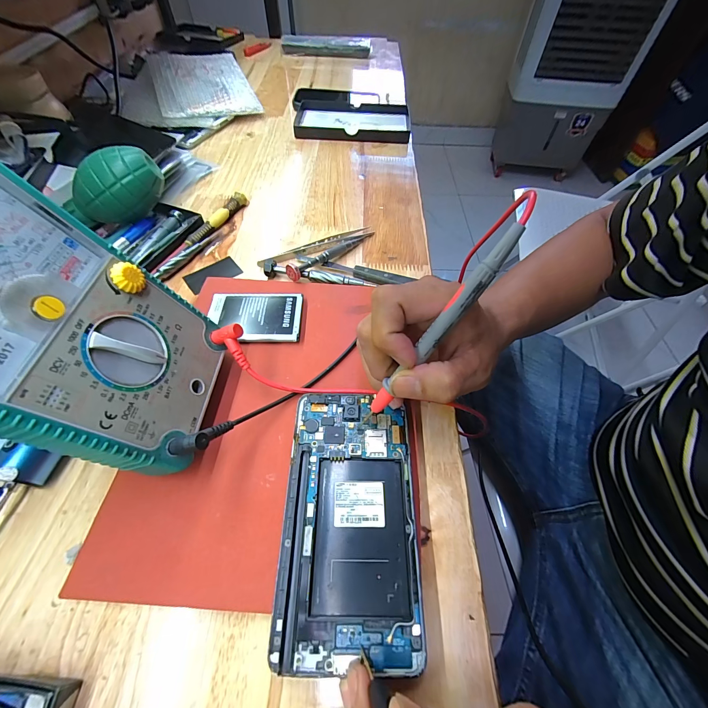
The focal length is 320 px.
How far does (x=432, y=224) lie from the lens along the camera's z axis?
5.362ft

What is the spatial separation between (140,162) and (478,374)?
14.05 inches

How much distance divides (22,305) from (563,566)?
49.1cm

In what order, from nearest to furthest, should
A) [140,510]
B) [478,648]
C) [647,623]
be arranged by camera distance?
[478,648], [140,510], [647,623]

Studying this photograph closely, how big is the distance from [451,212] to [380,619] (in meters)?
1.887

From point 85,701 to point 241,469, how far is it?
121 mm

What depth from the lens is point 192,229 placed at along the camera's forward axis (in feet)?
1.128

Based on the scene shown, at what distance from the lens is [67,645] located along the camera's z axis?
16.6 centimetres

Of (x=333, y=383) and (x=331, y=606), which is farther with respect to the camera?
(x=333, y=383)

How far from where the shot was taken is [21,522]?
0.647ft

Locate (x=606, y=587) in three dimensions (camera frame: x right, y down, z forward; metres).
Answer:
(0.246, 0.227, 0.312)

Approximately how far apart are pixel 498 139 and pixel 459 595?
87.06 inches

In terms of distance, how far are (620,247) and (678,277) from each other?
0.054 meters

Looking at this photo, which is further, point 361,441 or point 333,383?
point 333,383

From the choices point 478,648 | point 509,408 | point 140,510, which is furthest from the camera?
point 509,408

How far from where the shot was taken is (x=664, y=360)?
0.905 metres

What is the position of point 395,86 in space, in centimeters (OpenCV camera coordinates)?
(11.1, -72.2, 86.6)

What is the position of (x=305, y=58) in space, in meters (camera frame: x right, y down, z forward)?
(-0.113, -0.686, 0.742)

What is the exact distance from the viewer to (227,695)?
15.7 cm

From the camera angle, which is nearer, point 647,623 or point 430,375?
point 430,375

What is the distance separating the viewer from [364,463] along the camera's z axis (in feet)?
0.690

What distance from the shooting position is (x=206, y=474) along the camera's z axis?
20.6 centimetres

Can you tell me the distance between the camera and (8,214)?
0.148m
